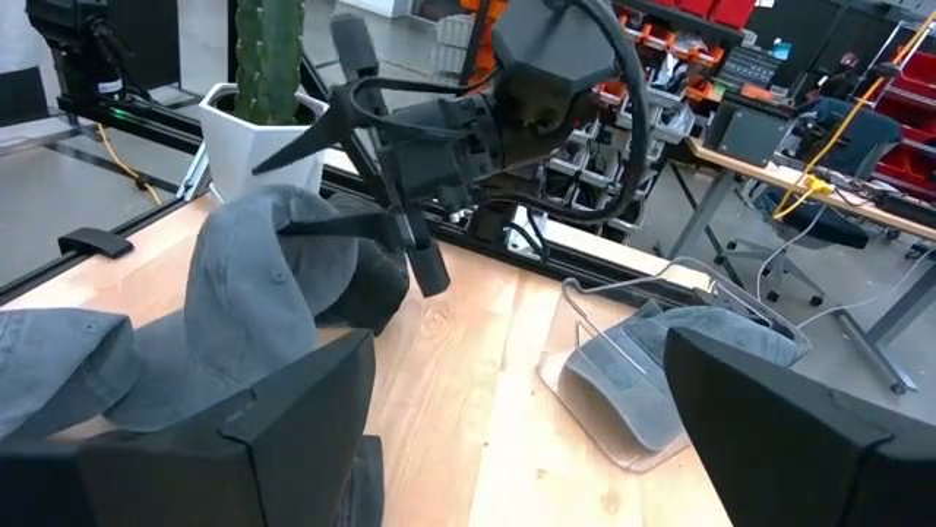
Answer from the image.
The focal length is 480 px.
Query: Measured only along the gripper's pointing direction, how far away from the fingertips is the lighter grey hat near <258, 293>?
Result: around 163 mm
Query: Estimate how far the lighter grey hat near <258, 293> sits to the left or right of the gripper tips.
Result: left: 137 mm
